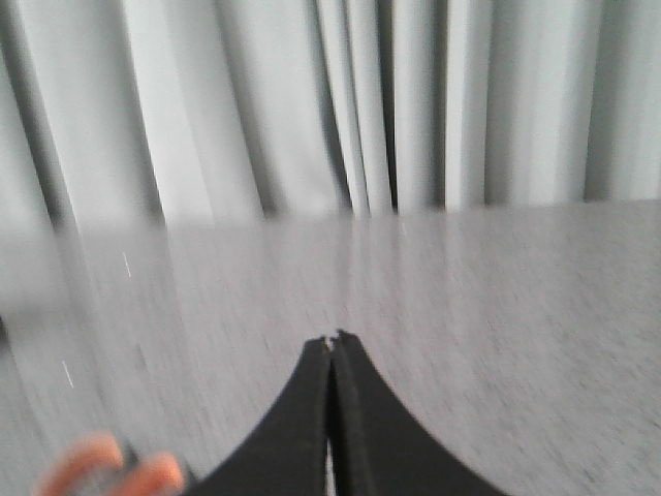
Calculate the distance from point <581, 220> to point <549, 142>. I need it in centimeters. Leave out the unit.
10.3
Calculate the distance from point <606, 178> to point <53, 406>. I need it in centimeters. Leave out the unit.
59.7
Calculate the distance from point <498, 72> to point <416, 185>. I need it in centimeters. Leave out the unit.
15.1
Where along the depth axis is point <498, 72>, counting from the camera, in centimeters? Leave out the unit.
56.6
